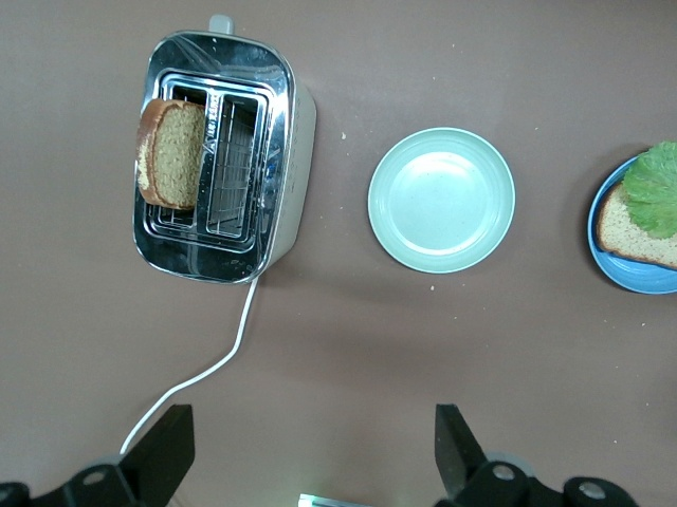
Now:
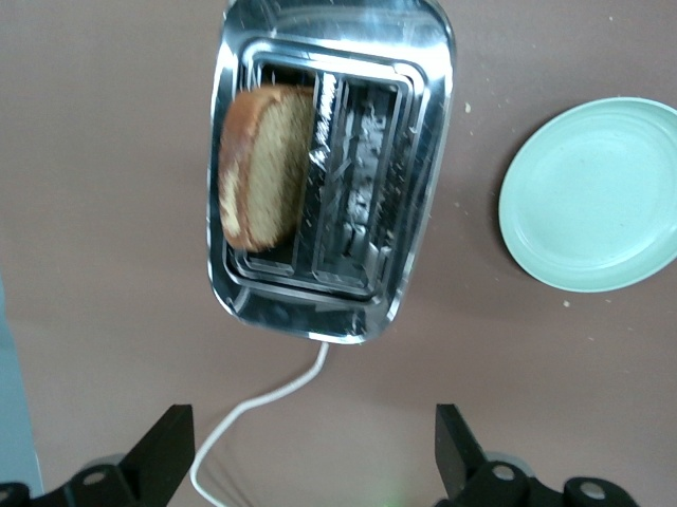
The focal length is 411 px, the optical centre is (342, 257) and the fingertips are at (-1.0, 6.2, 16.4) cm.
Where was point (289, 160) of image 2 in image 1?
[193, 151]
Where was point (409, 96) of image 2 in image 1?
[265, 107]
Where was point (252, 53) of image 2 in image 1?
[167, 80]
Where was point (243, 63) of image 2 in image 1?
[162, 87]
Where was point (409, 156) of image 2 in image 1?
[267, 145]
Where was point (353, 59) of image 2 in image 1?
[229, 84]
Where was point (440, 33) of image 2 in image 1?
[280, 69]
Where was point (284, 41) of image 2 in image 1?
[186, 73]
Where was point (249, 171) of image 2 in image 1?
[155, 145]
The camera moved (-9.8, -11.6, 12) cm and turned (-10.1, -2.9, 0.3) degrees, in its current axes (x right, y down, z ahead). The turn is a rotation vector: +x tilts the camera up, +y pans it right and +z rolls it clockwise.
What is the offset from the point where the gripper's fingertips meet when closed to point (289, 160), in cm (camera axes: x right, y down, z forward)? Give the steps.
Same point in image 1: (193, 151)
Lens distortion: small
Corrected for the turn = (193, 151) rotated by (10.1, 2.9, -0.3) degrees = (207, 73)
Parallax in y = 73 - 160 = -87 px
Pixels from centre = 73 - 257 = -184 px
Depth = (focal length · move down - pixels from centre · move ahead) / parallax = (411 · (-11.6) - (-184) · 12) / (-87) = (-4767.6 - (-2208)) / (-87) = -2559.6 / (-87) = 29.4 cm
Right of the camera = (x - centre x) · depth / focal length = (289 - 342) · 29.4 / 411 = -3.8 cm
Down from the camera = (y - centre y) · depth / focal length = (160 - 257) · 29.4 / 411 = -6.9 cm
Offset = (right, down, depth) - fingertips = (-3.8, -6.9, 29.4) - (-1.0, 6.2, 16.4) = (-2.8, -13.1, 13.0) cm
Would the fingertips close on that exact spot? no
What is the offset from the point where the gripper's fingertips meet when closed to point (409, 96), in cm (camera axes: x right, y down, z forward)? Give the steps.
Same point in image 1: (265, 107)
Lens distortion: small
Corrected for the turn = (265, 107) rotated by (10.1, 2.9, -0.3) degrees = (280, 20)
Parallax in x = 280 - 409 = -129 px
Pixels from centre = 280 - 342 = -62 px
Depth = (focal length · move right - pixels from centre · move ahead) / parallax = (411 · (-9.8) - (-62) · 12) / (-129) = (-4027.8 - (-744)) / (-129) = -3283.8 / (-129) = 25.5 cm
Right of the camera = (x - centre x) · depth / focal length = (409 - 342) · 25.5 / 411 = 4.2 cm
Down from the camera = (y - centre y) · depth / focal length = (96 - 257) · 25.5 / 411 = -10.0 cm
Offset = (right, down, depth) - fingertips = (4.2, -10.0, 25.5) - (-1.0, 6.2, 16.4) = (5.2, -16.2, 9.1) cm
Would the fingertips close on that exact spot? no
